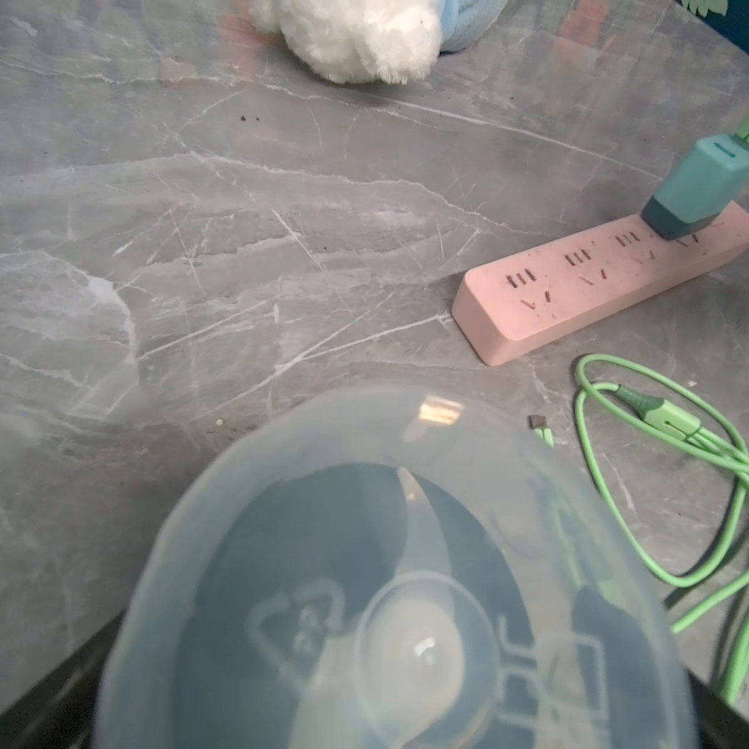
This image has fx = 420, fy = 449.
To point right at the teal charger plug, I need to shift 18.0 cm to the right and 8.3 cm up.
Seen from the gripper's frame, the fingertips reach the pink power strip by moving 7.7 cm to the right, 2.5 cm up and 14.6 cm forward.
The teal charger plug lies at roughly 22.0 cm from the camera.
